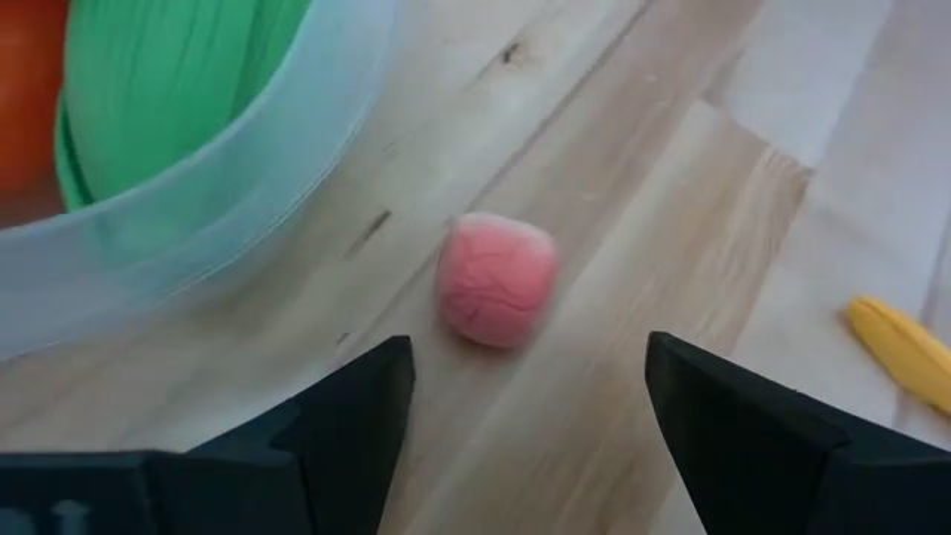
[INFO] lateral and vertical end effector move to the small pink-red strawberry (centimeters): left by 1, up by 2
